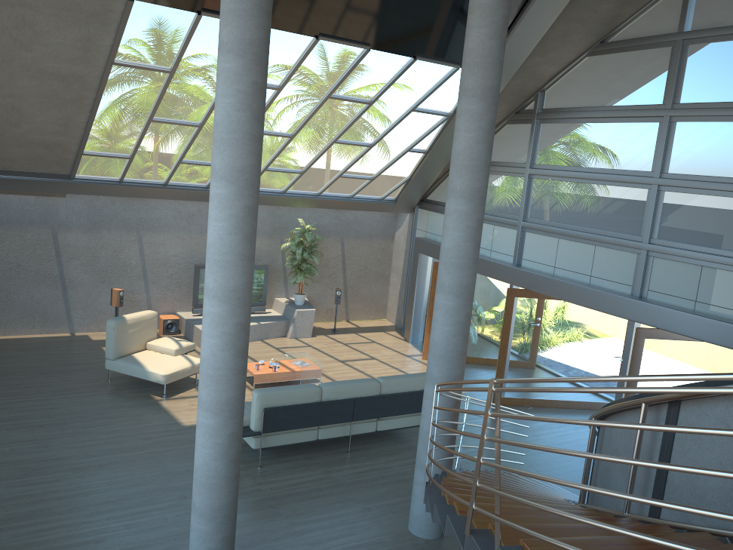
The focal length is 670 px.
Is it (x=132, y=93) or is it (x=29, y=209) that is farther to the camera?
(x=29, y=209)

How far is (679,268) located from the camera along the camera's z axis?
28.5 feet

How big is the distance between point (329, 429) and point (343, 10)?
5195 millimetres

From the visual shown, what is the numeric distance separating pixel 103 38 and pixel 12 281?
6002 mm

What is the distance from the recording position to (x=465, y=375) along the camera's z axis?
41.2 feet

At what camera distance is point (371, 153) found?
12.1 metres

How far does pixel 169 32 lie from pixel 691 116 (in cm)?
658

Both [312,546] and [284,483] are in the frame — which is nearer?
[312,546]

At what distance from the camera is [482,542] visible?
123 inches

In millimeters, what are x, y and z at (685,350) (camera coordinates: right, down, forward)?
(4197, 994, 8779)

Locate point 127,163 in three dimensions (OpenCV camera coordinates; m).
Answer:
(-3.89, -1.82, 10.93)

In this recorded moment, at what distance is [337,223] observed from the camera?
602 inches

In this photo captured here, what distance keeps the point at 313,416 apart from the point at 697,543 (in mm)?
5709

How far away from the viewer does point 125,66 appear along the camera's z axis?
8.46 m

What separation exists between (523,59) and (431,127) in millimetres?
2196

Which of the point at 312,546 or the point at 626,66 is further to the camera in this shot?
the point at 626,66

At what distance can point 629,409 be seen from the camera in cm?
439

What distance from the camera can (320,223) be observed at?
1507 centimetres

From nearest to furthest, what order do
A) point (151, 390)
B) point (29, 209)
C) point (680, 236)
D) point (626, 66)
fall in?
point (680, 236), point (626, 66), point (151, 390), point (29, 209)

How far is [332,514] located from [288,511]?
46 centimetres

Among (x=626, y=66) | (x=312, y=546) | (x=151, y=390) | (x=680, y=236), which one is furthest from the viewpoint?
(x=151, y=390)

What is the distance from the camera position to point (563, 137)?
10454mm

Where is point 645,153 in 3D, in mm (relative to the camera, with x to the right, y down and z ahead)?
(3809, -1659, 9130)
